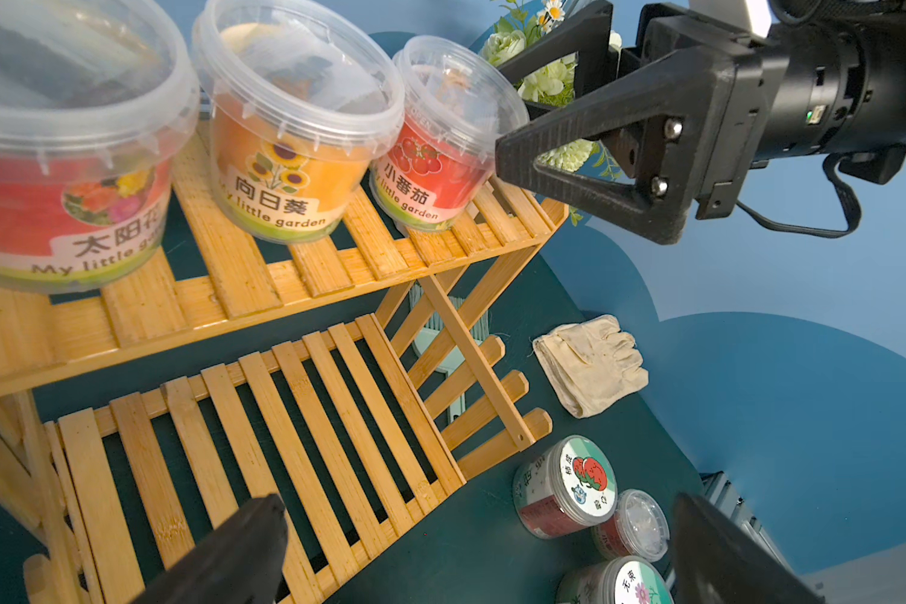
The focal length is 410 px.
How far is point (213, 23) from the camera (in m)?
0.12
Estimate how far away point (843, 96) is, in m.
0.17
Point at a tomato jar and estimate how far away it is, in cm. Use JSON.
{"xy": [462, 104], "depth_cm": 18.5}
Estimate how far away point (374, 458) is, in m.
0.39
